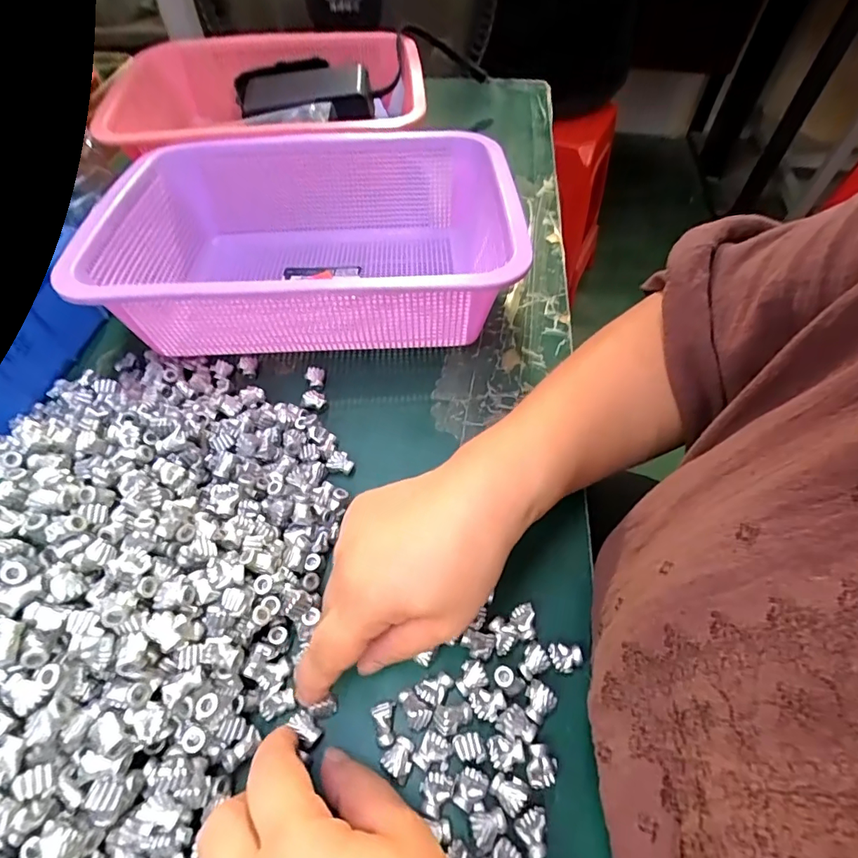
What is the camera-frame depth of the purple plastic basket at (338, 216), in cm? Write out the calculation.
Edges: (57, 261), (531, 243)
Real span across the view ≈ 38.0 cm
Span in pixels = √((531 − 57)² + (261 − 243)²) = 474 px
Focal length ≈ 490 px
Distance from the camera = focal length × real span / span in pixels = 490 × 38.0 / 474 = 39.3 cm
